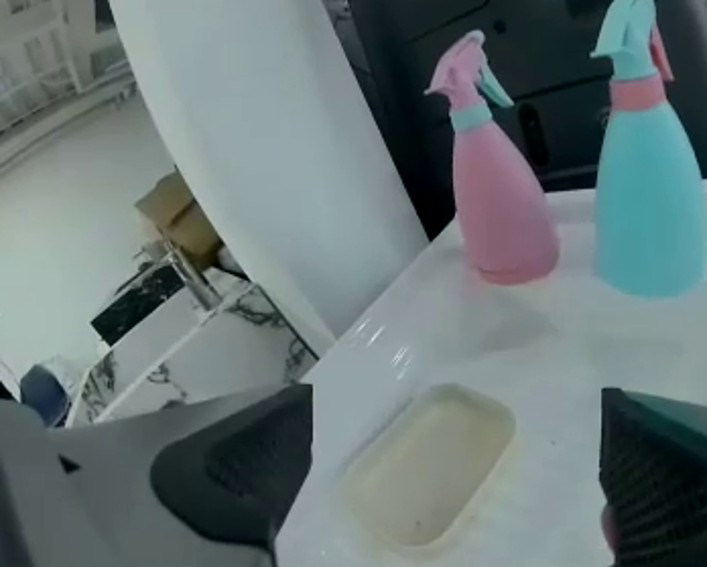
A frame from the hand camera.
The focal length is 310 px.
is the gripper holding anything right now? no, the gripper is open and doesn't seem to be holding anything.
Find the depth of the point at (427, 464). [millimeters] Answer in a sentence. The photo places the point at (427, 464) at a depth of 164 millimeters.
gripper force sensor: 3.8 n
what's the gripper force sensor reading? the gripper force sensor reads 3.8 n.
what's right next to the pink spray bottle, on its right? a teal spray bottle
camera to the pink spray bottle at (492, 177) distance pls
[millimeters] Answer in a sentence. The distance from the camera to the pink spray bottle at (492, 177) is 202 millimeters.
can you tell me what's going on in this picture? a gripper with dark-tipped fingers is open over a glossy white surface with a shallow rounded rectangular shape on it, with two spray bottles standing behind and a cluttered room off to the left.
